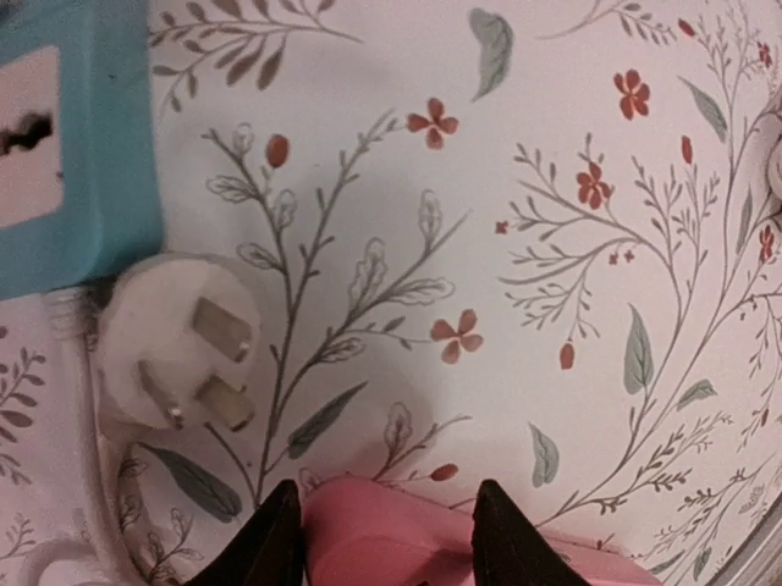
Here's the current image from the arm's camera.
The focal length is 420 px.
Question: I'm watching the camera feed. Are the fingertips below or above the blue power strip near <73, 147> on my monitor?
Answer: In the image, the fingertips are below the blue power strip near <73, 147>.

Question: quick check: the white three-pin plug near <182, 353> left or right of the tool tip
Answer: From what I can see, left.

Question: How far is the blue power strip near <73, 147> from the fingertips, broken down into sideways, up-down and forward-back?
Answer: About 0.057 m left, 0.085 m up and 0.001 m forward.

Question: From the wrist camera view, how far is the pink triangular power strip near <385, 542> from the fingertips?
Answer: It measures 0.016 m.

